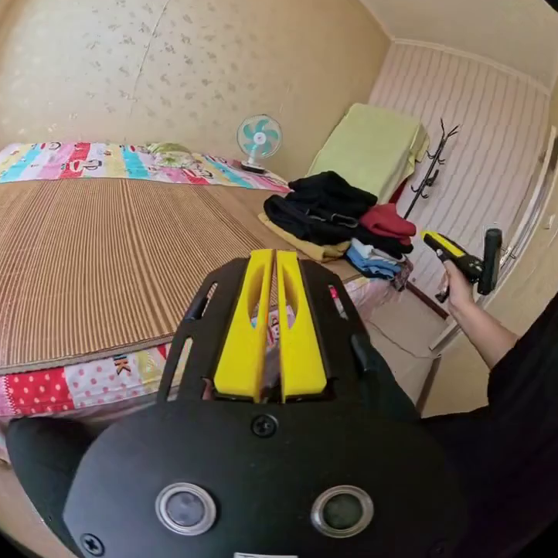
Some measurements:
Can you tell how far the small desk fan is from the camera? Write None for anything that's not in the picture.
~1.80 meters
What's the camera's distance to the tape measure? Write None for anything that's not in the picture.
None
